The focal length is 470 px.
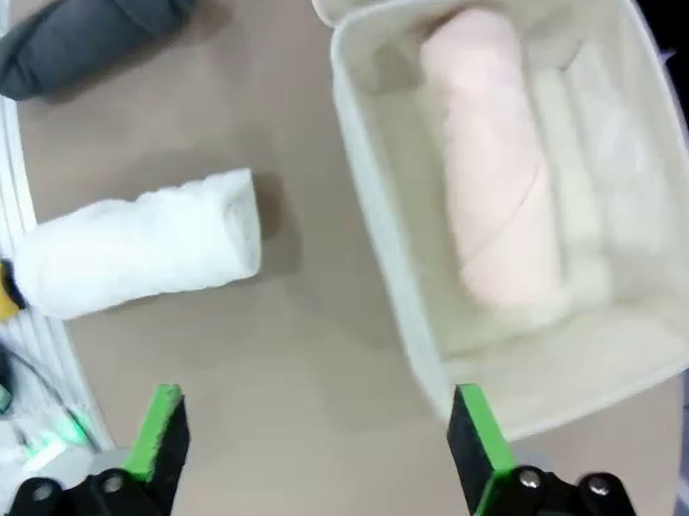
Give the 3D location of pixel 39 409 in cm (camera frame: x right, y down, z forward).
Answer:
(-45.1, 22.0, 56.9)

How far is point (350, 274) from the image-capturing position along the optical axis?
39.2 centimetres

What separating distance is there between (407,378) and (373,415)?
4.6 centimetres

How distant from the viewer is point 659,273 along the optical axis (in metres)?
0.310

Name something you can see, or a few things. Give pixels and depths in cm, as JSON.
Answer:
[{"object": "pink towel", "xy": [499, 170], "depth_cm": 30.3}]

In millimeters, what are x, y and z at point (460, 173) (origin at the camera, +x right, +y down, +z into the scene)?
(81, -59, 320)

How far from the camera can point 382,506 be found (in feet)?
1.357

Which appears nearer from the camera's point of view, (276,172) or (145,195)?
(145,195)

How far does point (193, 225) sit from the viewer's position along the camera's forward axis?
31.8 centimetres

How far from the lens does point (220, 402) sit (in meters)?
0.410

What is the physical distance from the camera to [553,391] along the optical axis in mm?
287

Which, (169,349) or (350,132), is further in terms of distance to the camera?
(169,349)

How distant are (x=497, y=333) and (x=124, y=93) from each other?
396 millimetres

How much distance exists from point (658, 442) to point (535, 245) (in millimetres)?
294

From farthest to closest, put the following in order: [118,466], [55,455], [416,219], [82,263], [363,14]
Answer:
[55,455] > [416,219] > [82,263] > [363,14] > [118,466]

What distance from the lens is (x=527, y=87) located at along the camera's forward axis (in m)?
0.363

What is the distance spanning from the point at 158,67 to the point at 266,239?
0.187 m

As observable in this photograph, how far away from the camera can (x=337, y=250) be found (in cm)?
39.0
